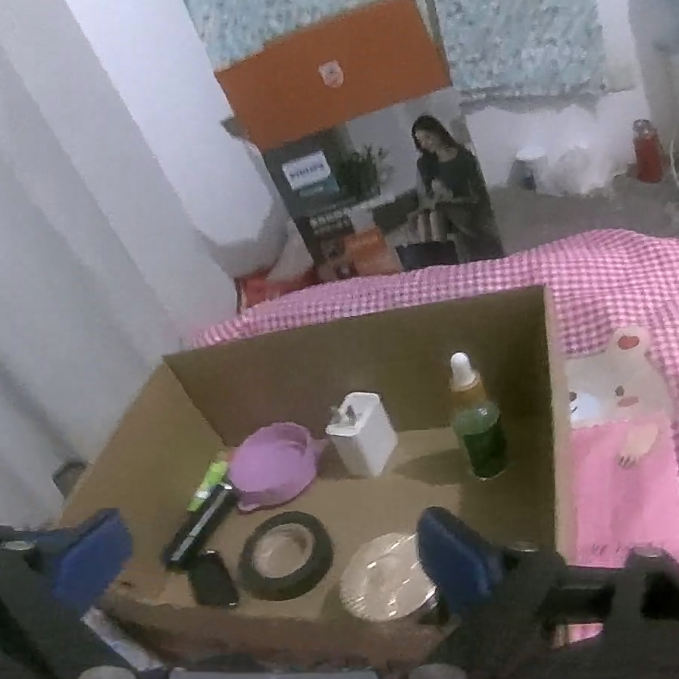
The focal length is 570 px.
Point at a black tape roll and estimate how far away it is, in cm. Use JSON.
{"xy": [287, 554], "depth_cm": 38.1}
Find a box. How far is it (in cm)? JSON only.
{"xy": [203, 400], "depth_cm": 46.4}
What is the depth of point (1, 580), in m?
0.07
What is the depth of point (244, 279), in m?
1.55
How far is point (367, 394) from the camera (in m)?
0.40
